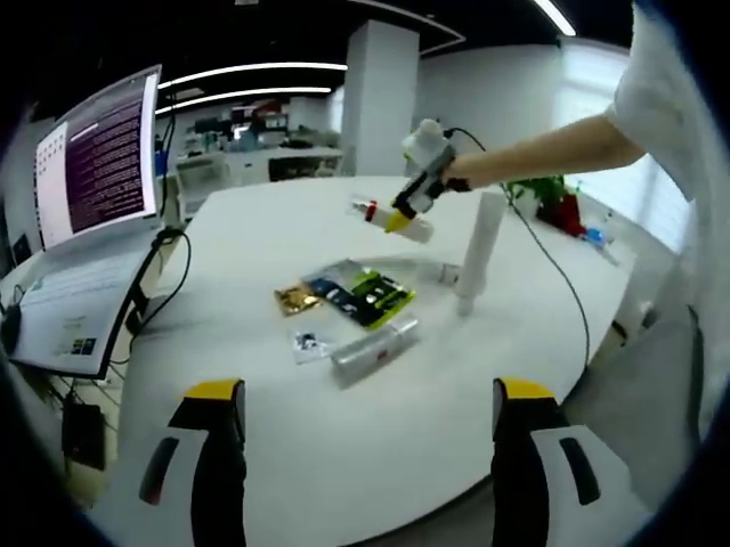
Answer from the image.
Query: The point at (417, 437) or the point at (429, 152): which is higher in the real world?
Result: the point at (429, 152)
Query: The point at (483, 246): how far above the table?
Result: 11.8 cm
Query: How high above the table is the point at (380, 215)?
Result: 9.6 cm
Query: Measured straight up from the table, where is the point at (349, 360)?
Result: 2.7 cm
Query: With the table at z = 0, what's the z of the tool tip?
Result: 12.9 cm
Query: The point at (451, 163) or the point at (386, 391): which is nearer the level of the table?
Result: the point at (386, 391)
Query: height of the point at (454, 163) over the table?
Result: 20.6 cm
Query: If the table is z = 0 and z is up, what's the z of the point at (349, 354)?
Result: 2.9 cm
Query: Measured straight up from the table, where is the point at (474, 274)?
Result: 7.3 cm
